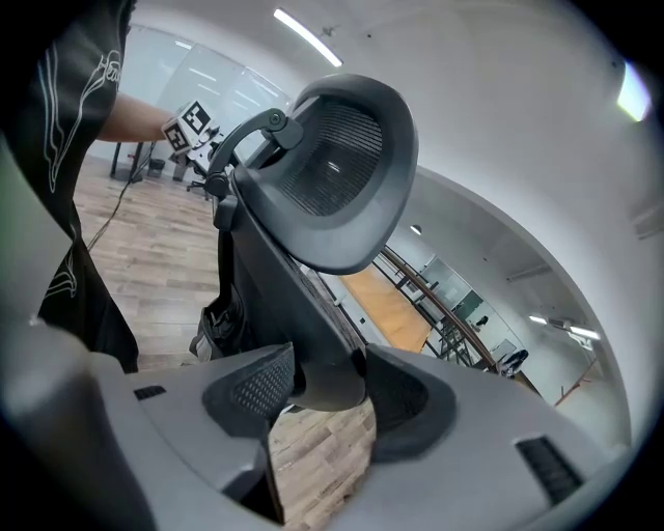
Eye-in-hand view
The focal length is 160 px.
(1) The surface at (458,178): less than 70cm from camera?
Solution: nope
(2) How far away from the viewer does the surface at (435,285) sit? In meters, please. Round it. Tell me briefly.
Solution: From where the picture was taken, the surface at (435,285) is about 6.28m away.
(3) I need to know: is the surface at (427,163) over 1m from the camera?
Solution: yep
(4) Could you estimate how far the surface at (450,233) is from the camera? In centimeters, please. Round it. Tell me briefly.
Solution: From where the picture was taken, the surface at (450,233) is about 473cm away.
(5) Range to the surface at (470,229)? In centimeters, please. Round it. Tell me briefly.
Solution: From the lens, the surface at (470,229) is about 379cm away.
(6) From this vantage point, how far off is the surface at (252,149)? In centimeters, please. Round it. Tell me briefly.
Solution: The distance between the lens and the surface at (252,149) is 248cm.
